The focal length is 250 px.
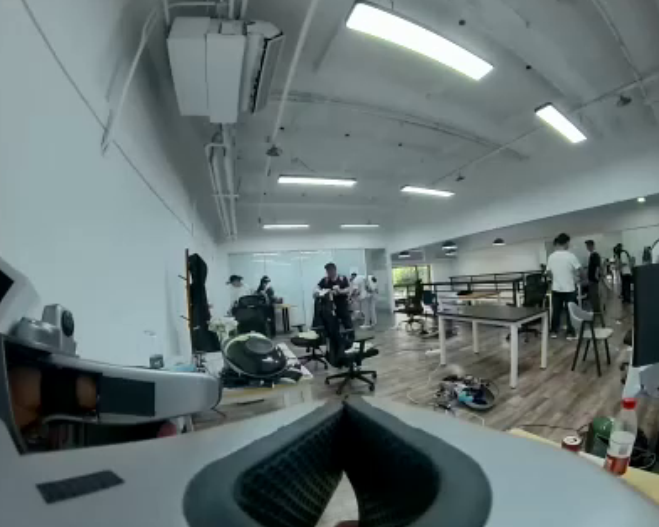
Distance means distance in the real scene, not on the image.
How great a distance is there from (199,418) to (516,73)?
5.130 m

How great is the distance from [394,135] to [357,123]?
0.739 metres

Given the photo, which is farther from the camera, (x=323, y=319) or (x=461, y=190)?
(x=461, y=190)

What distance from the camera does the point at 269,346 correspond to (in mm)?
1421

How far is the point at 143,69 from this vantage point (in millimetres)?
1348

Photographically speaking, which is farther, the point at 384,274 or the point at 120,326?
the point at 384,274

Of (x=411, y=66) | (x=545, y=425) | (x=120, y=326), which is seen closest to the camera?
(x=120, y=326)

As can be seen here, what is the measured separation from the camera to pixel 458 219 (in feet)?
18.184

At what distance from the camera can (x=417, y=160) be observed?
4.794m

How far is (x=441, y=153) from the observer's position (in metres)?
4.438

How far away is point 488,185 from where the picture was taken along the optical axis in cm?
483.7

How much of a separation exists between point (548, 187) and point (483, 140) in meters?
1.585

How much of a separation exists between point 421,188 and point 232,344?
13.352 ft

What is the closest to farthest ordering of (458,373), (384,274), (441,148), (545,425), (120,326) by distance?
(120,326)
(545,425)
(458,373)
(441,148)
(384,274)

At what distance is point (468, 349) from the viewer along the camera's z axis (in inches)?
140.30

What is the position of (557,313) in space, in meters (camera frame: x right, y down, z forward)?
(3.859, 0.826, 3.331)

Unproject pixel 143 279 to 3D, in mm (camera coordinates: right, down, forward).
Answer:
(-1342, 107, 1622)

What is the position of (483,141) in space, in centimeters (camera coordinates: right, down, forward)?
(253.7, -206.5, 359.1)

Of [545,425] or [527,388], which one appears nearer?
[545,425]

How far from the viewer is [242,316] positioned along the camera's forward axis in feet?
11.276

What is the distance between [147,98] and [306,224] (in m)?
4.434

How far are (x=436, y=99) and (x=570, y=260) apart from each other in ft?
11.062

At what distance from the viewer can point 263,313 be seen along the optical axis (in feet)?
11.575
